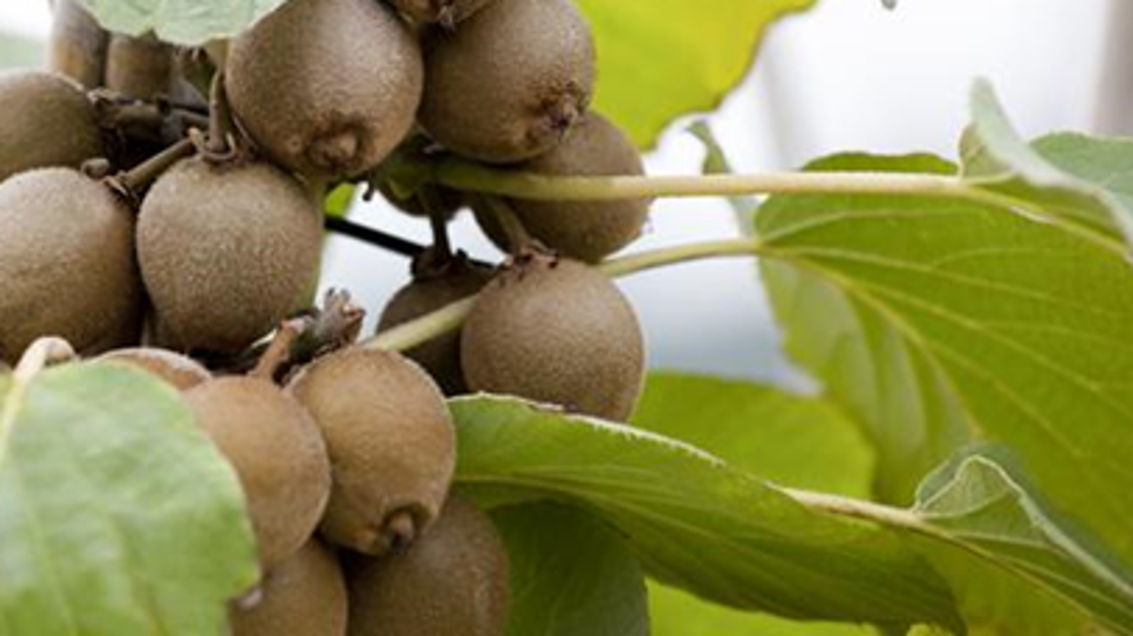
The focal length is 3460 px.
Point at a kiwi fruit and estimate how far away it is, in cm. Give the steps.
Pixel: (378, 447)
Edges: (361, 350), (397, 548)
Span in pixels = √((397 - 361)² + (548 - 350)²) = 201 px
Actual span ≈ 5.3 cm
Depth = focal length · actual span / span in pixels = 3460 · 5.3 / 201 = 91.2 cm
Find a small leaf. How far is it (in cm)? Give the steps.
Pixel: (699, 520)
Edges: (459, 425), (955, 620)
Span in pixels = √((955 - 459)² + (620 - 425)²) = 533 px
Actual span ≈ 15.2 cm
Depth = focal length · actual span / span in pixels = 3460 · 15.2 / 533 = 98.7 cm
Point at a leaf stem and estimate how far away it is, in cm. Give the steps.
Pixel: (685, 182)
Edges: (433, 177), (964, 188)
Span in pixels = √((964 - 433)² + (188 - 177)²) = 531 px
Actual span ≈ 15.4 cm
Depth = focal length · actual span / span in pixels = 3460 · 15.4 / 531 = 100.3 cm
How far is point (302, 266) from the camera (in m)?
0.95
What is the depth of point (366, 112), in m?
0.93
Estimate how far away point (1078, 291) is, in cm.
109.0
